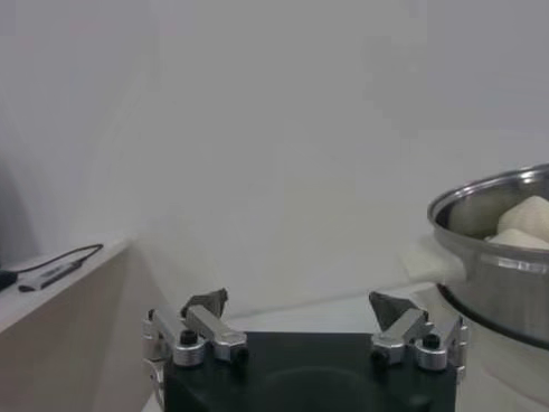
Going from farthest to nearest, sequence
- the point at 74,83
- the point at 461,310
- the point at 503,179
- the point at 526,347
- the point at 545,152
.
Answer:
the point at 74,83, the point at 545,152, the point at 503,179, the point at 461,310, the point at 526,347

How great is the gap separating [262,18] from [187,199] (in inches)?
13.80

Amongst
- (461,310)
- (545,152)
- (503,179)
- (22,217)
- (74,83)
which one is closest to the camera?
(461,310)

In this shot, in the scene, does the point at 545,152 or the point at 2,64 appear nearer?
the point at 545,152

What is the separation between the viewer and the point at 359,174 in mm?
663

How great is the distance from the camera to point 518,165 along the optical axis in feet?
2.047

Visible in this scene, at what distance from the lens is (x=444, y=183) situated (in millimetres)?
649

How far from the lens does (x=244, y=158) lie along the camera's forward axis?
682 mm

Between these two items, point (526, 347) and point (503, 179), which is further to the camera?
point (503, 179)

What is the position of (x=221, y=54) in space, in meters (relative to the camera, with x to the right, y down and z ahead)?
(-0.092, -0.266, 0.650)

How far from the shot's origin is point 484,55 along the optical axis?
598 millimetres

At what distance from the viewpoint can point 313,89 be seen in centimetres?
64.3

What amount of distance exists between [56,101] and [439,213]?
2.280 ft

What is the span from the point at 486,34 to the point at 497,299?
510 mm

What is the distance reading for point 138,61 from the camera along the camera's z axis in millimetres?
669

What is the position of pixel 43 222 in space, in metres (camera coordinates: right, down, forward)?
(-0.466, 0.033, 0.750)

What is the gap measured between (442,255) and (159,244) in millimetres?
561

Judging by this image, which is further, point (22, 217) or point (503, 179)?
point (22, 217)

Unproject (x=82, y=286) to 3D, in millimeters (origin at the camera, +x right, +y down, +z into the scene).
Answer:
(-398, 165, 769)

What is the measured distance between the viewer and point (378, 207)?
26.41 inches

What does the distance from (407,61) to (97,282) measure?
2.396 ft

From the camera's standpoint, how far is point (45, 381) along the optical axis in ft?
2.748

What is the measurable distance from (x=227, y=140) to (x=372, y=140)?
26.2cm
